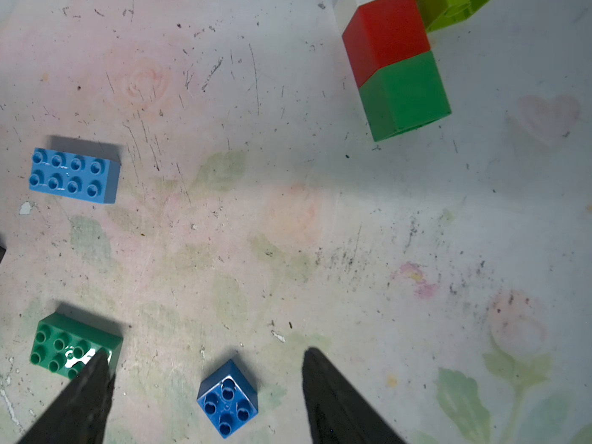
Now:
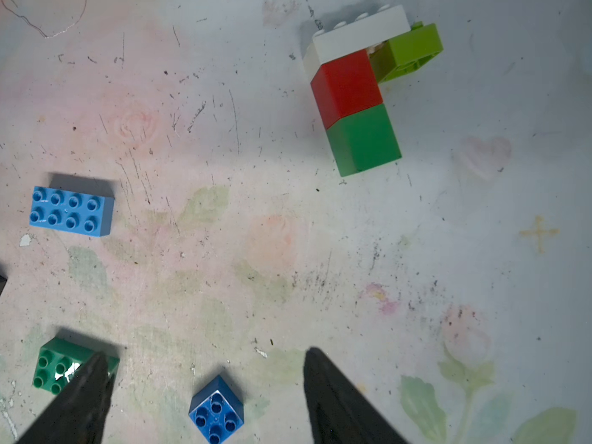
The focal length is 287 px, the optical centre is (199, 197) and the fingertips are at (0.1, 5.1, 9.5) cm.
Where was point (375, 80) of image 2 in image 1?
[421, 25]
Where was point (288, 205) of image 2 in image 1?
[313, 173]
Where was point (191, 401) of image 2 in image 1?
[200, 386]
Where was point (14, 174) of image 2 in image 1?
[14, 137]
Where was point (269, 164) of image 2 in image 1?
[292, 127]
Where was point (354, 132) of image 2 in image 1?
[394, 85]
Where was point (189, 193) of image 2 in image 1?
[201, 159]
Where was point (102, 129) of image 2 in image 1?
[108, 89]
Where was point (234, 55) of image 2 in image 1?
[256, 5]
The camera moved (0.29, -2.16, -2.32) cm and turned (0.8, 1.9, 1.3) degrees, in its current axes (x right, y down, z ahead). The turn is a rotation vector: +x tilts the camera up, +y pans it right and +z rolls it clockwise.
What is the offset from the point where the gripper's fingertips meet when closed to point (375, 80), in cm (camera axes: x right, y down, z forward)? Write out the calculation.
Match in image 1: (421, 25)
Lens distortion: small
With the camera's turn undone = (421, 25) rotated by (-0.8, -1.9, -1.3) degrees = (401, 30)
Parallax in y = 30 − 80 = -50 px
Pixels from centre = 30 − 197 = -167 px
Depth = (focal length × move down − pixels from centre × move ahead) ÷ parallax = (287 × (-2.16) − (-167) × (-2.32)) ÷ (-50) = (-619.92 − 387.44) ÷ (-50) = -1007.36 ÷ (-50) = 20.1 cm
Right of the camera ≈ 12.3 cm
Down from the camera ≈ -7.7 cm
From the fingertips = (right, down, depth) − fingertips = (12.3, -7.7, 20.1) − (0.1, 5.1, 9.5) = (12.2, -12.8, 10.6) cm
Between the fingers? no
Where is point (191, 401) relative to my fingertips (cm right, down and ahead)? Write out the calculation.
Match in image 1: (200, 386)
Lens distortion: small
With the camera's turn undone = (200, 386) rotated by (-0.8, -1.9, -1.3) degrees = (195, 392)
Parallax in y = 392 − 401 = -9 px, too small to triangulate
Depth by eye ≈ 24.1 cm
Right of the camera ≈ -0.7 cm
Down from the camera ≈ 15.9 cm
From the fingertips = (right, down, depth) − fingertips = (-0.7, 15.9, 24.1) − (0.1, 5.1, 9.5) = (-0.8, 10.8, 14.6) cm
Between the fingers? no
